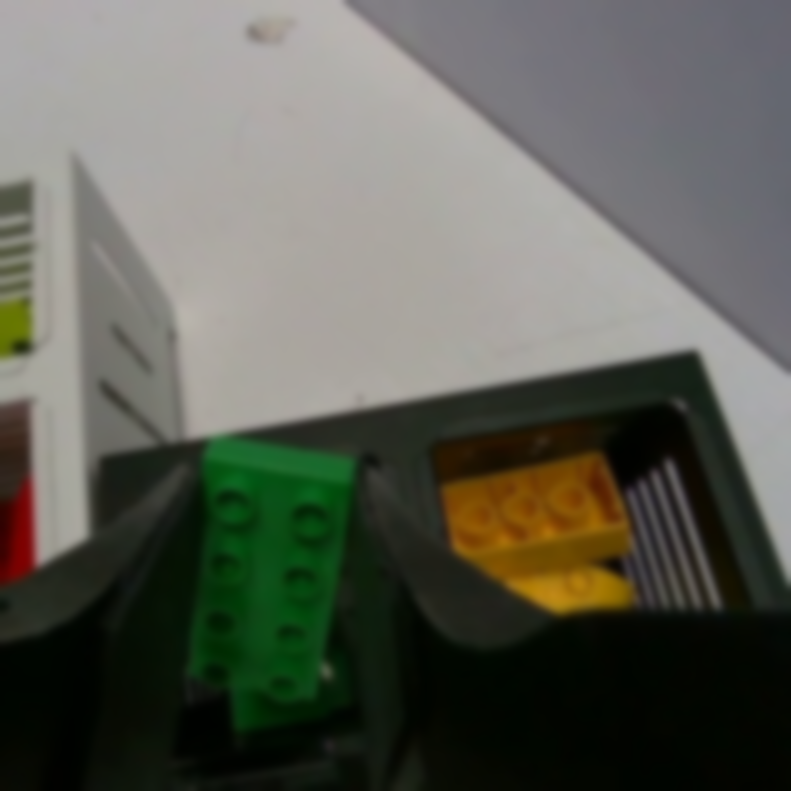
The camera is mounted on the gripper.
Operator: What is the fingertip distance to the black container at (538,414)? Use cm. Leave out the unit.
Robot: 9.5
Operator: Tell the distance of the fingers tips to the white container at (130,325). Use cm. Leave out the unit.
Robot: 16.9
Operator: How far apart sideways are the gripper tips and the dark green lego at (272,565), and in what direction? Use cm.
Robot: left 0.1
